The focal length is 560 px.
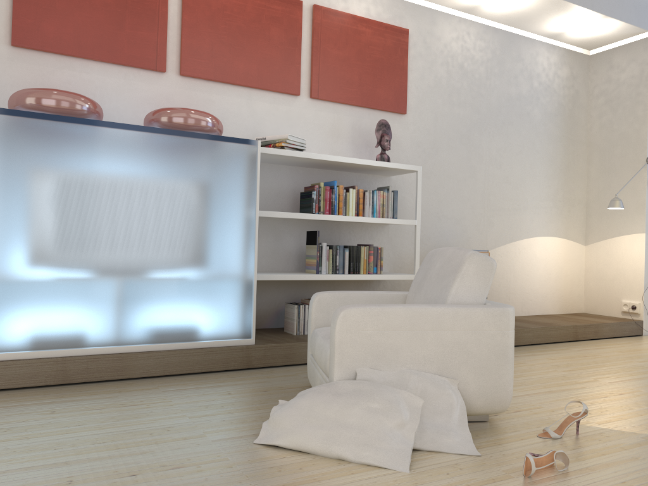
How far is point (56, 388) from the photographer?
125 inches

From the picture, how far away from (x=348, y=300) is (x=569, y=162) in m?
4.26

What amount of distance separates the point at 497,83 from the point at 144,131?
3.90 m

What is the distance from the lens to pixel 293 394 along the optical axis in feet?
10.4

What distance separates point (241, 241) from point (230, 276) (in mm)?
248

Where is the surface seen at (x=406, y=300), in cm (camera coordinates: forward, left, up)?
(335, -49, -35)

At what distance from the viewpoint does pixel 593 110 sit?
21.4 feet

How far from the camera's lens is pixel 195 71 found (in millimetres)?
4265

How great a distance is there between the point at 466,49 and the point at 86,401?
472cm

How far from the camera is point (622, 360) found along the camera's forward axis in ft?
14.8

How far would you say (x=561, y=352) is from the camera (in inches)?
188

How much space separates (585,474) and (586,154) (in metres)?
5.25

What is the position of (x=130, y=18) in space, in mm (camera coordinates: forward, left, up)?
(4033, 1389, 1617)

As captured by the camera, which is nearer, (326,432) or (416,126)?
(326,432)

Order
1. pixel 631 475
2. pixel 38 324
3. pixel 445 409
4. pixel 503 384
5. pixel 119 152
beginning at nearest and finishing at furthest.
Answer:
pixel 631 475 → pixel 445 409 → pixel 503 384 → pixel 38 324 → pixel 119 152

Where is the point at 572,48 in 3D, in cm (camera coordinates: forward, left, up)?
(643, -285, 223)

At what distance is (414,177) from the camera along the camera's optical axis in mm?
5340

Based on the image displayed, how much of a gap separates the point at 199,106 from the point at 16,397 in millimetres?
2400

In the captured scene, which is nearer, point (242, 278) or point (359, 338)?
point (359, 338)

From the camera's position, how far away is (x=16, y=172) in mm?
3129

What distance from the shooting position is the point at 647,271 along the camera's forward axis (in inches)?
235

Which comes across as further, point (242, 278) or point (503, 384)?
point (242, 278)

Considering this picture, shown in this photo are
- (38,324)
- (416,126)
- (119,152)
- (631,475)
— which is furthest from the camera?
(416,126)
